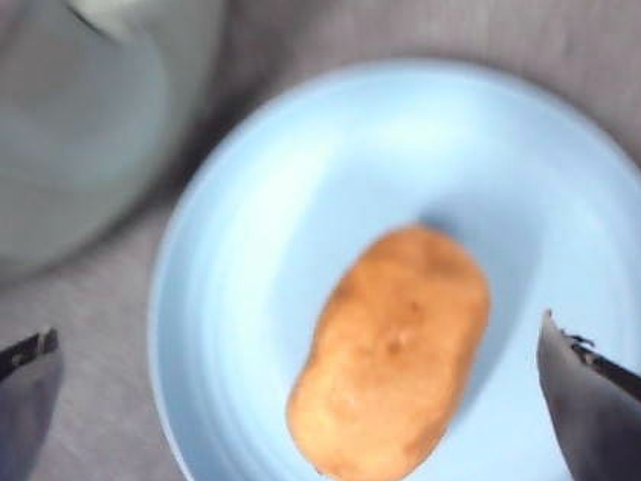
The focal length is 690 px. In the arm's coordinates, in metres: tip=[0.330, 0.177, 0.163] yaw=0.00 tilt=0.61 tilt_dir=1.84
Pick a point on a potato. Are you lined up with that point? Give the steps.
Potato: pixel (392, 356)
Spot straight below the gripper: (356, 355)
Offset right in the picture ≈ 0.012 m
Offset up in the picture ≈ 0.000 m
Picture right, in the arm's axes = (cos(yaw), sin(yaw)) = (cos(0.00), sin(0.00)) = (1.000, 0.000)
Picture up, in the arm's axes = (-sin(yaw), cos(yaw)) = (0.000, 1.000)
Move = offset right × picture right + offset up × picture up = 0.012 × (1.000, 0.000) + 0.000 × (0.000, 1.000) = (0.012, 0.000) m
Target = tip + move = (0.330, 0.177) + (0.012, 0.000) = (0.342, 0.177) m
Distance to move = √(0.012² + 0.000²) = 0.012 m
Lined up (within 0.02 m)? 0.012 < 0.02, so yes
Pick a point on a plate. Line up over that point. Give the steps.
Plate: pixel (264, 234)
Spot straight below the gripper: (356, 355)
Offset right in the picture ≈ -0.043 m
Offset up in the picture ≈ 0.051 m
Picture right, in the arm's axes = (cos(yaw), sin(yaw)) = (cos(0.00), sin(0.00)) = (1.000, 0.000)
Picture up, in the arm's axes = (-sin(yaw), cos(yaw)) = (0.000, 1.000)
Move = offset right × picture right + offset up × picture up = -0.043 × (1.000, 0.000) + 0.051 × (0.000, 1.000) = (-0.043, 0.051) m
Target = tip + move = (0.330, 0.177) + (-0.043, 0.051) = (0.287, 0.228) m
Distance to move = √((-0.043)² + 0.051²) = 0.067 m
Already lined up (within 0.02 m)? 0.067 ≥ 0.02, so no
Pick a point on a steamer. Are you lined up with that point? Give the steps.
Steamer: pixel (112, 80)
Spot straight below the gripper: (356, 355)
Offset right in the picture ≈ -0.076 m
Offset up in the picture ≈ 0.088 m
Picture right, in the arm's axes = (cos(yaw), sin(yaw)) = (cos(0.00), sin(0.00)) = (1.000, 0.000)
Picture up, in the arm's axes = (-sin(yaw), cos(yaw)) = (0.000, 1.000)
Move = offset right × picture right + offset up × picture up = -0.076 × (1.000, 0.000) + 0.088 × (0.000, 1.000) = (-0.076, 0.088) m
Target = tip + move = (0.330, 0.177) + (-0.076, 0.088) = (0.254, 0.265) m
Distance to move = √((-0.076)² + 0.088²) = 0.116 m
Lined up (within 0.02 m)? 0.116 ≥ 0.02, so no
